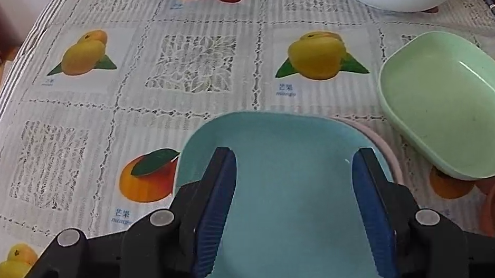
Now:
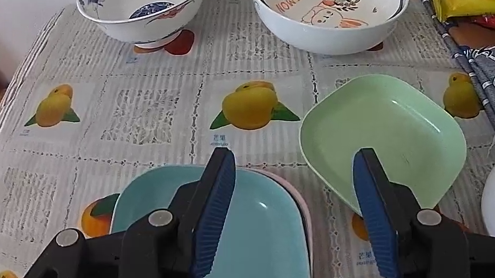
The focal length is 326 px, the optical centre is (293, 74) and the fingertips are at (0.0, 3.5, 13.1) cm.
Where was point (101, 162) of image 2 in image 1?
[145, 112]
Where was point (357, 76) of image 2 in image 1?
[422, 33]
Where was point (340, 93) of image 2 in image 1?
[412, 47]
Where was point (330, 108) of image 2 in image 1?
[402, 62]
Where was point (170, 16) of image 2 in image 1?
out of view
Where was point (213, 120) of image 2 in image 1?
[278, 68]
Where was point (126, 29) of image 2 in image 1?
out of view
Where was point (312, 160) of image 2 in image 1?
[389, 112]
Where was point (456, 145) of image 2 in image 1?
out of view
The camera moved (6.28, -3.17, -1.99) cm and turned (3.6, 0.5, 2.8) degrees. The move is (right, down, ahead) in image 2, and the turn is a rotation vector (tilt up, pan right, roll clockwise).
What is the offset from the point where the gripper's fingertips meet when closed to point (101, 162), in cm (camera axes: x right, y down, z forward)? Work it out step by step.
Match in image 1: (145, 112)
Lens distortion: too large to triangulate
Estimated depth ~ 27.3 cm
Right of the camera ~ -19.0 cm
Down from the camera ~ 8.7 cm
Offset = (right, down, depth) - fingertips = (-19.0, 8.7, 27.3) - (0.0, 3.5, 13.1) = (-19.0, 5.2, 14.2) cm
Would closing now pinch that exact spot? no
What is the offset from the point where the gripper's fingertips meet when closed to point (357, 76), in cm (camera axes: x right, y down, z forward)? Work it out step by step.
Match in image 1: (422, 33)
Lens distortion: too large to triangulate
Estimated depth ~ 35.8 cm
Right of the camera = (x - centre x) * depth / focal length = (357 - 293) * 35.8 / 326 = 7.0 cm
Down from the camera = (y - centre y) * depth / focal length = (76 - 74) * 35.8 / 326 = 0.2 cm
Offset = (right, down, depth) - fingertips = (7.0, 0.2, 35.8) - (0.0, 3.5, 13.1) = (7.0, -3.3, 22.7) cm
Would closing now pinch that exact spot? no
